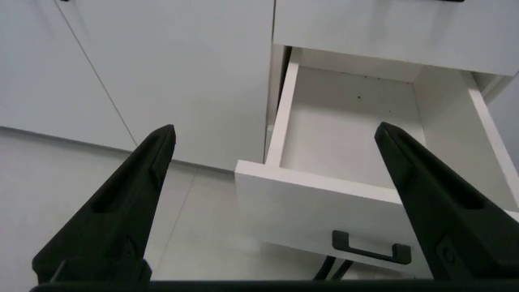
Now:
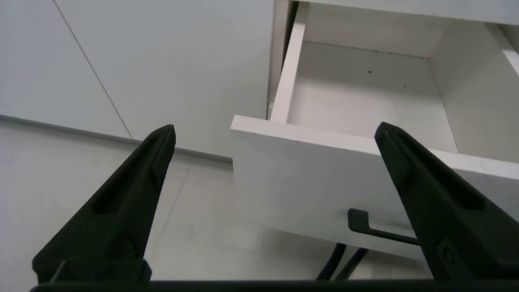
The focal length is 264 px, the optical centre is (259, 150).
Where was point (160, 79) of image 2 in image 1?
[169, 103]
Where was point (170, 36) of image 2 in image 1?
[179, 70]
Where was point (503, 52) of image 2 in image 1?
[469, 91]
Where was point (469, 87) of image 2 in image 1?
[443, 117]
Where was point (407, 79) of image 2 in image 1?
[392, 105]
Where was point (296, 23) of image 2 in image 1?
[291, 62]
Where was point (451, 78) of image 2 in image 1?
[430, 106]
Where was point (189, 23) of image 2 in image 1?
[196, 59]
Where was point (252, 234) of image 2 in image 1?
[252, 241]
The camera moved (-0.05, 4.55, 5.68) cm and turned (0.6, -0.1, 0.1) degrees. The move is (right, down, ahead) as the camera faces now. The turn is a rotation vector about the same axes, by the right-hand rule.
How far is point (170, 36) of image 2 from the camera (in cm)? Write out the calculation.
Match in image 1: (179, 70)
Lens distortion: small
Corrected for the turn = (179, 70) rotated by (-0.6, 0.1, -0.1) degrees = (180, 73)
Parallax in y = 73 - 36 = 37 px
Pixels from centre = 73 - 150 = -77 px
Depth = (focal length * move down - pixels from centre * move ahead) / parallax = (264 * 4.55 - (-77) * 5.68) / 37 = (1201.2 - (-437.36)) / 37 = 1638.56 / 37 = 44.3 cm
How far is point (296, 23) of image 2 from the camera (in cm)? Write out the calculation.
Match in image 1: (291, 62)
Lens distortion: small
Corrected for the turn = (291, 62) rotated by (-0.6, 0.1, -0.1) degrees = (291, 65)
Parallax in y = 65 - 23 = 42 px
Pixels from centre = 65 - 150 = -85 px
Depth = (focal length * move down - pixels from centre * move ahead) / parallax = (264 * 4.55 - (-85) * 5.68) / 42 = (1201.2 - (-482.8)) / 42 = 1684 / 42 = 40.1 cm
